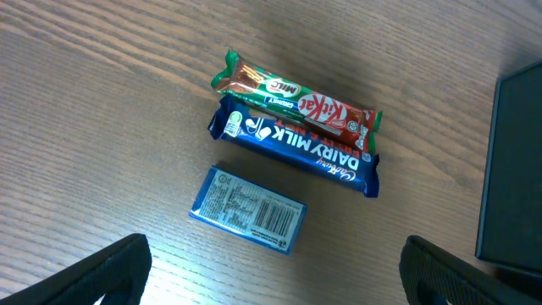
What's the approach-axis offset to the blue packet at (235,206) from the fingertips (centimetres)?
8.7 cm
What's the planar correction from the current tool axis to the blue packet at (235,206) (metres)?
0.025 m to the left, then 0.046 m down
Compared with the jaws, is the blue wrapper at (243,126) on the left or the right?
left
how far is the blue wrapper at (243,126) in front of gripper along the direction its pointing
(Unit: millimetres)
128 mm
